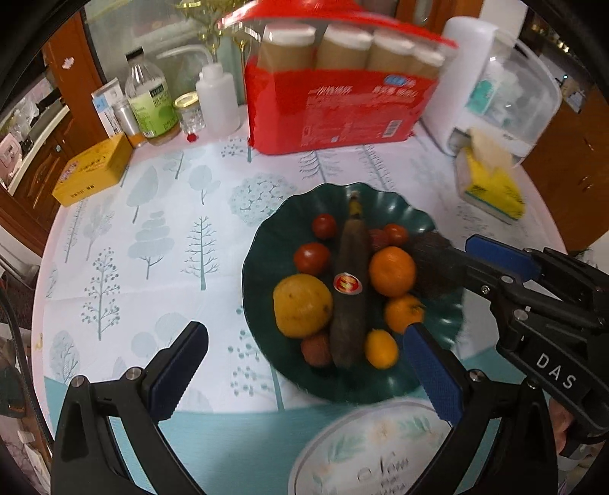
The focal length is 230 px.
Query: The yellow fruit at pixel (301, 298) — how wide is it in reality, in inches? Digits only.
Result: 2.0
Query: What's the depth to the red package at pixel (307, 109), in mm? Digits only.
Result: 246
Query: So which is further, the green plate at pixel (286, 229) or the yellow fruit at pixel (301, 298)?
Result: green plate
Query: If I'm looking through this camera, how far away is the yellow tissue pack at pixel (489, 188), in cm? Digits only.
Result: 26.9
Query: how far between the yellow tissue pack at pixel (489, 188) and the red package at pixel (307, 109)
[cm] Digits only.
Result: 29.8
